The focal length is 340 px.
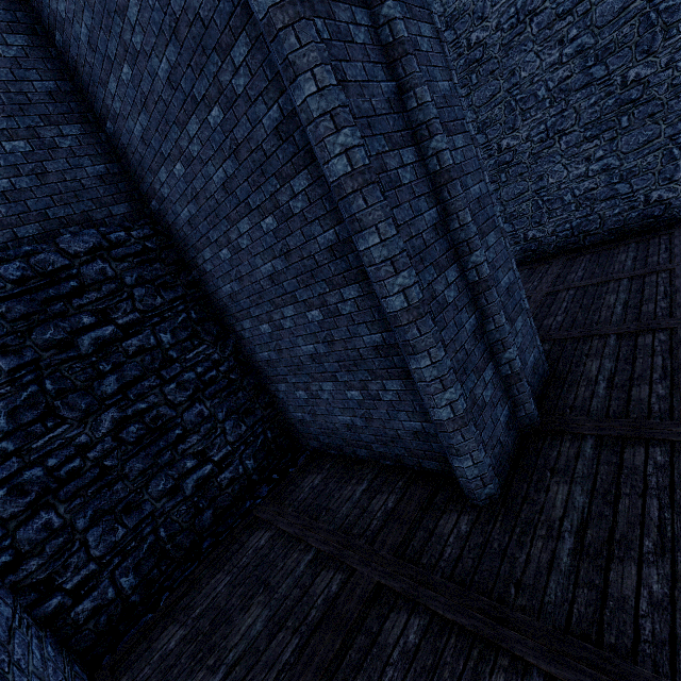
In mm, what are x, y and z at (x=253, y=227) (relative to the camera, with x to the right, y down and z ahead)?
(-1322, -1728, 5191)

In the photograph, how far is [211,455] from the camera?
6602mm

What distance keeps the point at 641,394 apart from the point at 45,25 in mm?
11602

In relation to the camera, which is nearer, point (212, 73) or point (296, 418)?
point (212, 73)

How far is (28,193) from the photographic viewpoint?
5719 millimetres

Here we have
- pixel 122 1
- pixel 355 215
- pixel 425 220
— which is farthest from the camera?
pixel 122 1

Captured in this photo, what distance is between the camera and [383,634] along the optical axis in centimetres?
361

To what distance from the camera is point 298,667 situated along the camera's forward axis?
3.65m

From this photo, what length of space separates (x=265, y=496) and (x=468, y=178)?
22.2ft

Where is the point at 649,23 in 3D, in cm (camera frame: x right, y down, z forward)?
(813, -832, 895)

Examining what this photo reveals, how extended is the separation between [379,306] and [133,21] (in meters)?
5.14

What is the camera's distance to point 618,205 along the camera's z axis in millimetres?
11070

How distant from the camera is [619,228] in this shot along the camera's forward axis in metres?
11.3

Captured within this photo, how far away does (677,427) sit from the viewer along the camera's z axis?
426 cm

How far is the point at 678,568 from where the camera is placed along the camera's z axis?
3055 mm

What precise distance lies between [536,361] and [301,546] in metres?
5.02

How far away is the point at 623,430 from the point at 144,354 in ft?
25.0

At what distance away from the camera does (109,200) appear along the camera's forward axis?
6.50 meters

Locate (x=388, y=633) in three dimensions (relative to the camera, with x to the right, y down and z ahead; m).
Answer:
(0.51, 3.09, 3.59)

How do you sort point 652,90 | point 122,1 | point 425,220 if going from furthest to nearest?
point 652,90 → point 122,1 → point 425,220

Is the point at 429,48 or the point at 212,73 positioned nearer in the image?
the point at 212,73

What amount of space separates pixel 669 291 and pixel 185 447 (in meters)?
10.3

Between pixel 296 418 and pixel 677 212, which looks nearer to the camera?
pixel 296 418
